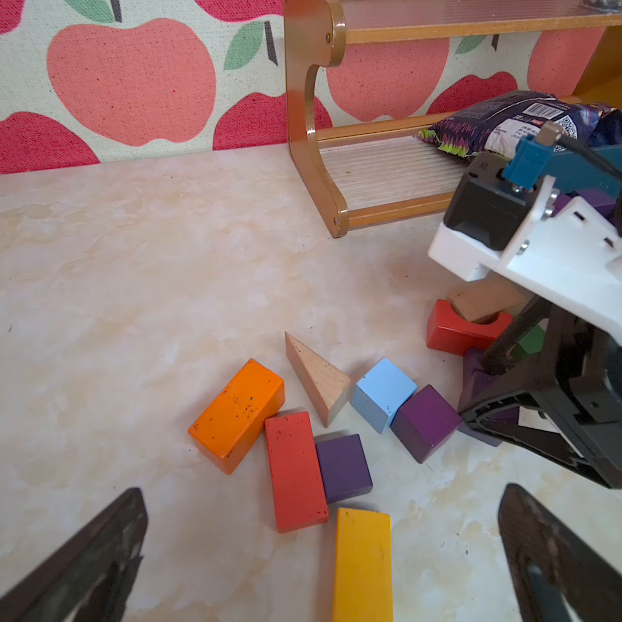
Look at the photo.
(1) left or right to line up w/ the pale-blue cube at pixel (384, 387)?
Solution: right
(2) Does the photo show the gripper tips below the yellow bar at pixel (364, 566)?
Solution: nope
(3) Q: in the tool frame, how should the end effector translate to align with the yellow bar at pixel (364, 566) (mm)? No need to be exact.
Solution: right: 24 millimeters / down: 107 millimeters
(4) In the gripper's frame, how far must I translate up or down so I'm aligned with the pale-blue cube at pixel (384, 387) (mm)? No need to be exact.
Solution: down: 61 millimeters
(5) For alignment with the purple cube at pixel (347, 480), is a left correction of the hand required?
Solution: nope
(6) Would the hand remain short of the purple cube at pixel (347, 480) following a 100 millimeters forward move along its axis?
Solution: nope
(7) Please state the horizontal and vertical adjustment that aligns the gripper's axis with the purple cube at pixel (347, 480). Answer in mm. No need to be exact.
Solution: right: 17 millimeters / down: 93 millimeters
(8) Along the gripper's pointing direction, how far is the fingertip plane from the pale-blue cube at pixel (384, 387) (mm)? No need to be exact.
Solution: 119 millimeters
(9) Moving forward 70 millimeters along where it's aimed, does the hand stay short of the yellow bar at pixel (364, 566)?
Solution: nope
